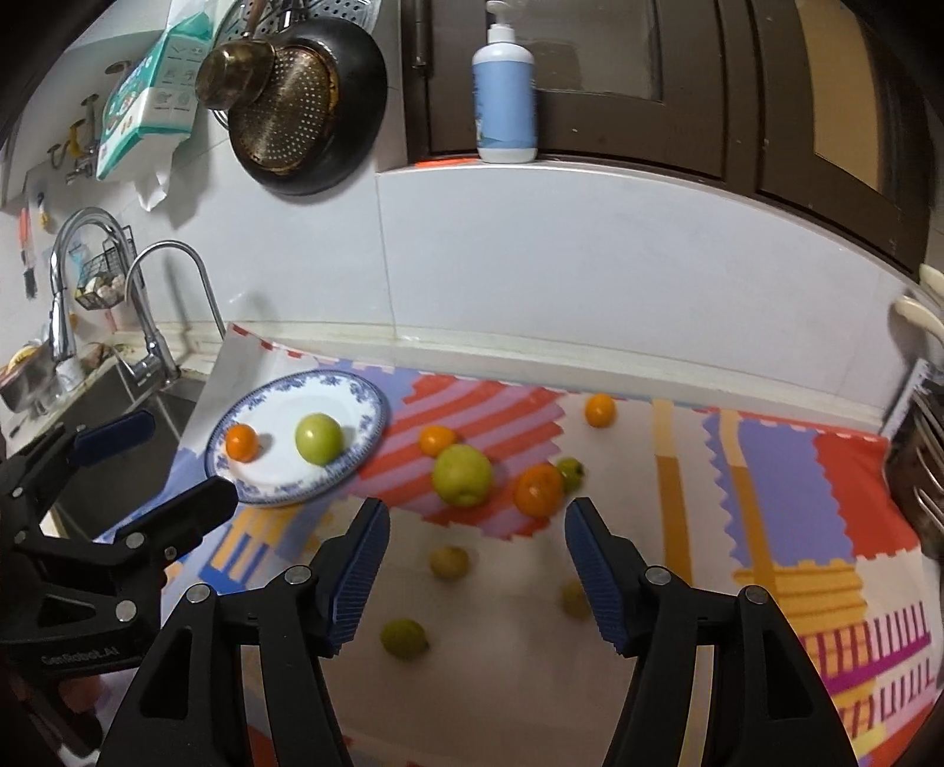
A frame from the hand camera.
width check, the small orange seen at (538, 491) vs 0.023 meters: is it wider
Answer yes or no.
yes
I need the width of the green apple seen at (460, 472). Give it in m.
roughly 0.046 meters
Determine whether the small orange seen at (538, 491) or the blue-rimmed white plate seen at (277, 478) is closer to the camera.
the small orange
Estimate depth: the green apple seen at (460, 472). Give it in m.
roughly 0.272 meters
